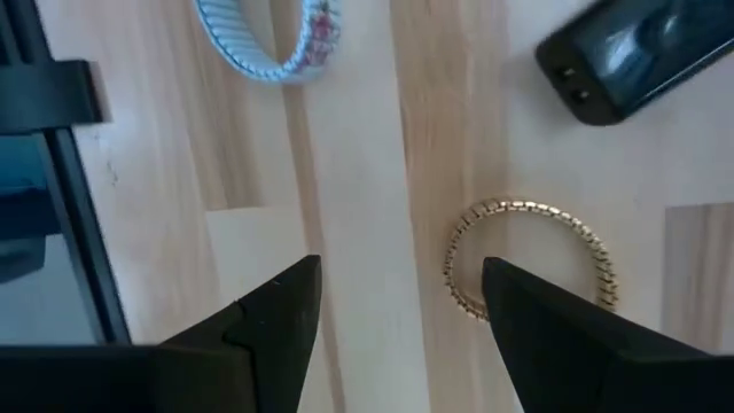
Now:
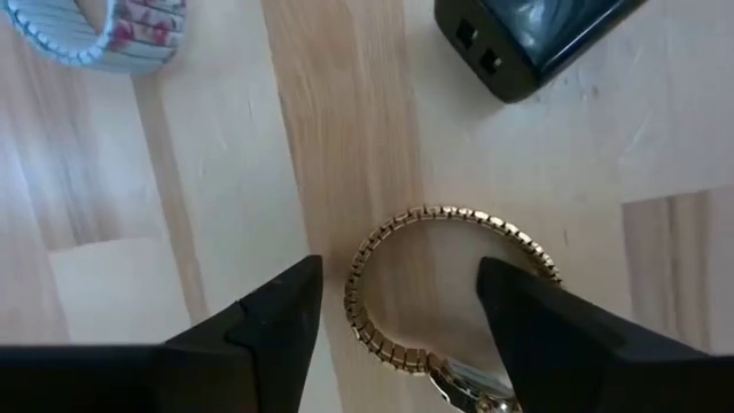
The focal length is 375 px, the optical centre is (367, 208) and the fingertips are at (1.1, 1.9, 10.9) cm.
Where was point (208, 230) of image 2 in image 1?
[332, 204]
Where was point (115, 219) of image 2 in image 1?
[259, 191]
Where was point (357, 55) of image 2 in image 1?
[466, 74]
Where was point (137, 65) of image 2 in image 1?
[300, 80]
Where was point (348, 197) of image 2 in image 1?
[447, 185]
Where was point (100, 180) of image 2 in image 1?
[250, 160]
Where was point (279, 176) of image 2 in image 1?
[391, 167]
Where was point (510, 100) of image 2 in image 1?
[589, 123]
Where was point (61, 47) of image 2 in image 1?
[251, 65]
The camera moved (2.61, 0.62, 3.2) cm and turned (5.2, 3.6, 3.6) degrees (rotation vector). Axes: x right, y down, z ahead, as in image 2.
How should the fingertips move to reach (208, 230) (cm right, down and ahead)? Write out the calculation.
In image 1: (332, 204)
Lens distortion: small
Without the rotation = (332, 204) rotated by (-5.2, -3.6, -3.6) degrees = (309, 241)
Shift in x = 309 - 208 = 101 px
Pixels from centre = 309 - 367 = -58 px
Depth = (focal length * move right - pixels from centre * move ahead) / shift = (375 * 2.61 - (-58) * 3.2) / 101 = (978.75 - (-185.6)) / 101 = 1164.35 / 101 = 11.5 cm
Right of the camera = (x - centre x) * depth / focal length = (208 - 367) * 11.5 / 375 = -4.9 cm
Down from the camera = (y - centre y) * depth / focal length = (230 - 208) * 11.5 / 375 = 0.7 cm
Offset = (right, down, depth) - fingertips = (-4.9, 0.7, 11.5) - (1.1, 1.9, 10.9) = (-6.0, -1.2, 0.6) cm
Between the fingers? no
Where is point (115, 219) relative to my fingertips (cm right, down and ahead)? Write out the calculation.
In image 1: (259, 191)
Lens distortion: small
Without the rotation = (259, 191) rotated by (-5.2, -3.6, -3.6) degrees = (233, 233)
Shift in x = 233 - 115 = 118 px
Pixels from centre = 233 - 367 = -134 px
Depth = (focal length * move right - pixels from centre * move ahead) / shift = (375 * 2.61 - (-134) * 3.2) / 118 = (978.75 - (-428.8)) / 118 = 1407.55 / 118 = 11.9 cm
Right of the camera = (x - centre x) * depth / focal length = (115 - 367) * 11.9 / 375 = -8.0 cm
Down from the camera = (y - centre y) * depth / focal length = (219 - 208) * 11.9 / 375 = 0.3 cm
Offset = (right, down, depth) - fingertips = (-8.0, 0.3, 11.9) - (1.1, 1.9, 10.9) = (-9.1, -1.6, 1.0) cm
Between the fingers? no
